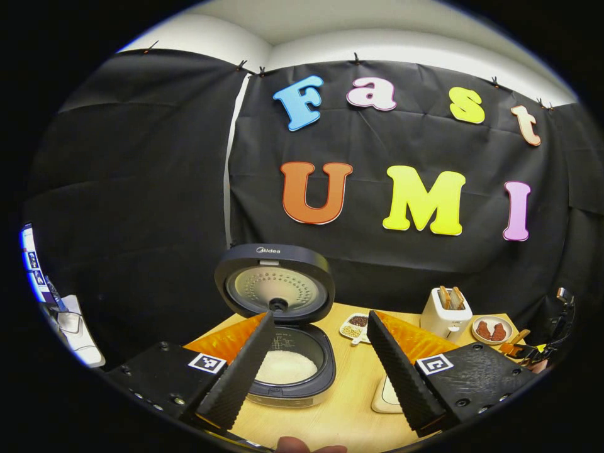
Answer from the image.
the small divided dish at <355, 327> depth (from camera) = 547mm
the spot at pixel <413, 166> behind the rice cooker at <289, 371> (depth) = 321mm
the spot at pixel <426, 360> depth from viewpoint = 56mm
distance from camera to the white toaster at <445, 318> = 364mm
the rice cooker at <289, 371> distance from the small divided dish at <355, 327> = 292mm
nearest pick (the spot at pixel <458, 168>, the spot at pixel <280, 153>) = the spot at pixel <458, 168>
